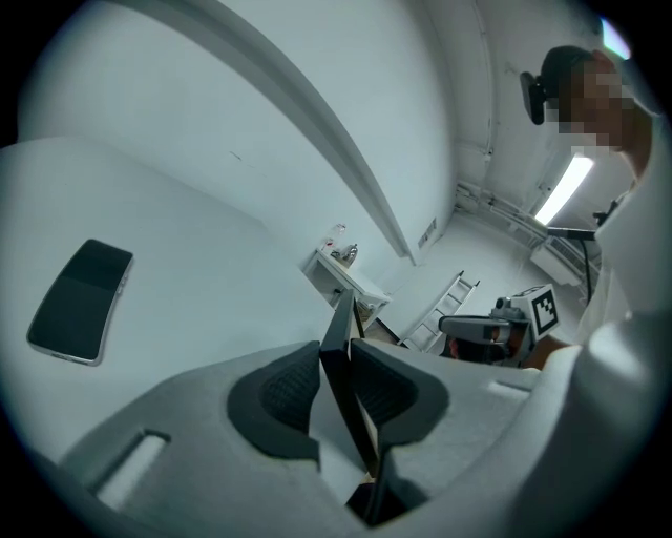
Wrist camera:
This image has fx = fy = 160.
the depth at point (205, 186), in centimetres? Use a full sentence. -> The estimated depth of point (205, 186) from the camera is 61.1 cm.
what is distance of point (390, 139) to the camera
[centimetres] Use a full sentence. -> In camera coordinates, point (390, 139) has a depth of 95.4 cm.
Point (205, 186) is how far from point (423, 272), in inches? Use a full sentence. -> Point (423, 272) and point (205, 186) sit about 144.9 in from each other.
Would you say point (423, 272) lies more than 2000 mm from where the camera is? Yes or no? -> Yes
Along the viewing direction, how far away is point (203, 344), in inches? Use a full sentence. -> Measured from the camera, point (203, 344) is 5.4 in away.
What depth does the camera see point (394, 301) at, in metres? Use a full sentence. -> Seen from the camera, point (394, 301) lies at a depth of 3.357 m.
